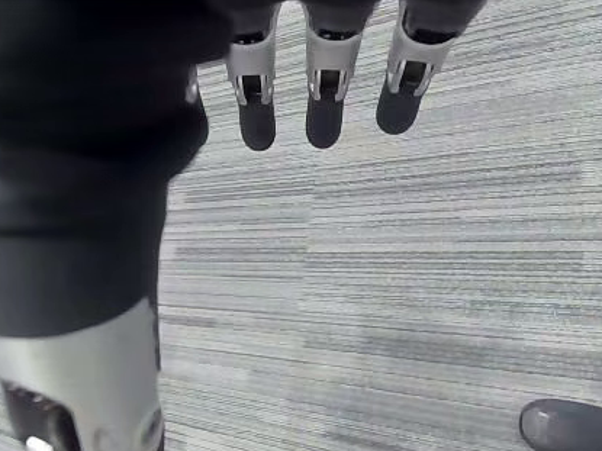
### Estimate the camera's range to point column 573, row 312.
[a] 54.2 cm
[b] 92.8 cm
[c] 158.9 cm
a

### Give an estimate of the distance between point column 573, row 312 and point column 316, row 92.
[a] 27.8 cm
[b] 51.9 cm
b

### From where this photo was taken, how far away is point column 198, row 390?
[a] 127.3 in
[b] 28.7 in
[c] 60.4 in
b

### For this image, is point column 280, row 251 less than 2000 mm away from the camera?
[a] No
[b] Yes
b

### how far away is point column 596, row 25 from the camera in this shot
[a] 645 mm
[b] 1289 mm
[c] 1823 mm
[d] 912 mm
a

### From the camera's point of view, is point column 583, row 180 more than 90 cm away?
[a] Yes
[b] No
b

